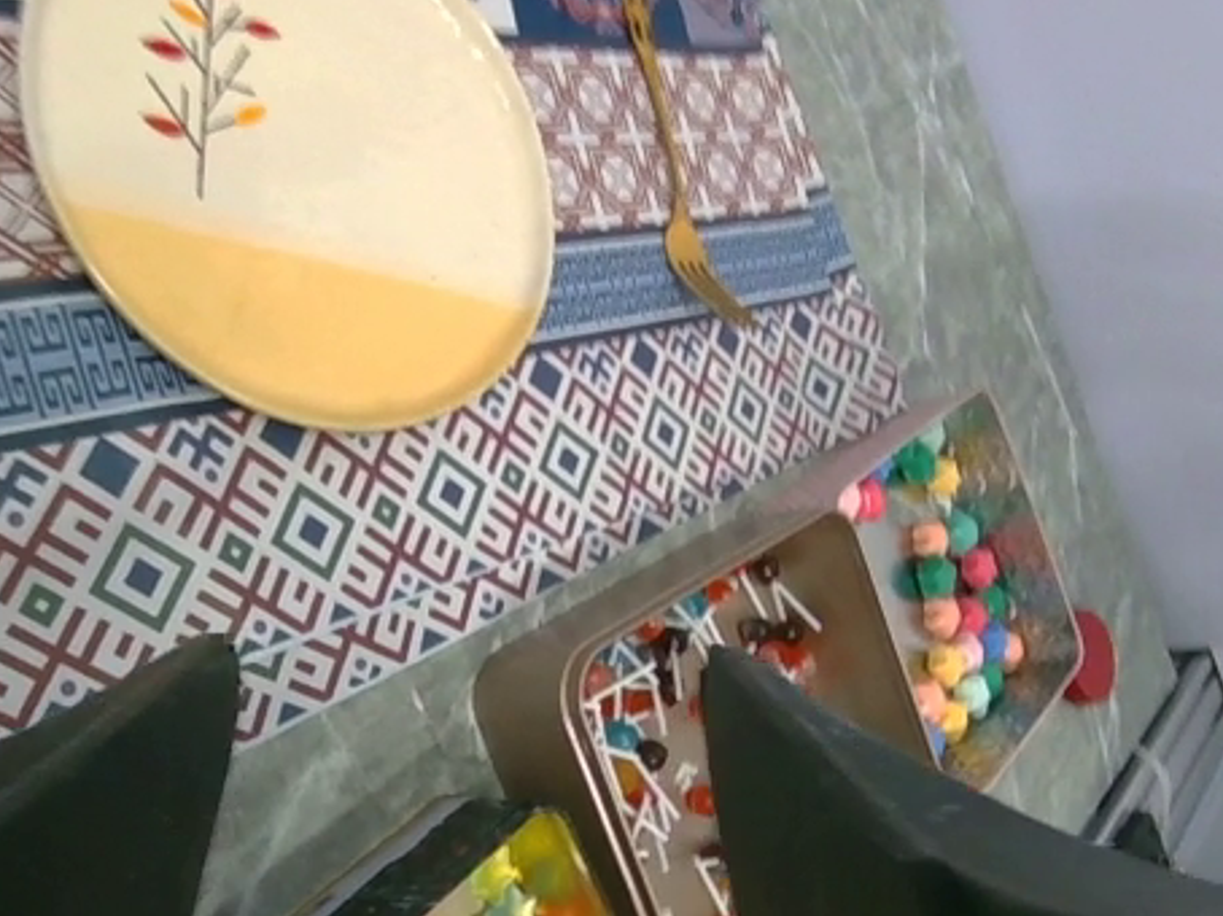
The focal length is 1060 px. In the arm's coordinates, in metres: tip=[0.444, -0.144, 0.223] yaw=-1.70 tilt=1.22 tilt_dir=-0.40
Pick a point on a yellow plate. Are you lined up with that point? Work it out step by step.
Yellow plate: at (284, 136)
Spot straight below the gripper: (84, 732)
Gap right in the picture ≈ 0.041 m
Gap up in the picture ≈ 0.209 m
Picture right, in the arm's axes = (cos(yaw), sin(yaw)) = (cos(-1.70), sin(-1.70)) = (-0.129, -0.992)
Picture up, in the arm's axes = (-sin(yaw), cos(yaw)) = (0.992, -0.129)
Move = gap right × picture right + gap up × picture up = 0.041 × (-0.129, -0.992) + 0.209 × (0.992, -0.129) = (0.202, -0.068) m
New position = tip + move = (0.444, -0.144) + (0.202, -0.068) = (0.646, -0.212) m
Length of the move = √(0.202² + (-0.068)²) = 0.213 m
Lined up (within 0.02 m)? 0.213 ≥ 0.02, so no
